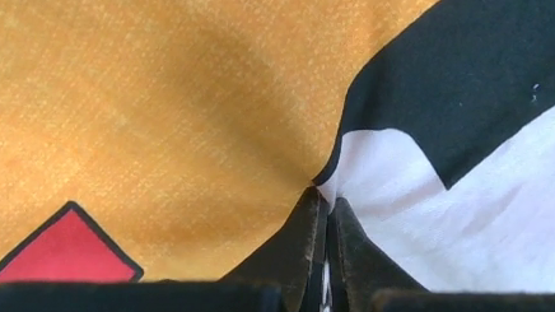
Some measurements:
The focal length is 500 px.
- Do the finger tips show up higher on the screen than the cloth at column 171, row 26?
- no
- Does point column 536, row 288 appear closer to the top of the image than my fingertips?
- no
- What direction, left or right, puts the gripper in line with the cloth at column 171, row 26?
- left
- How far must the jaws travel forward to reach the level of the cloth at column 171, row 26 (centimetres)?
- 1.6 centimetres
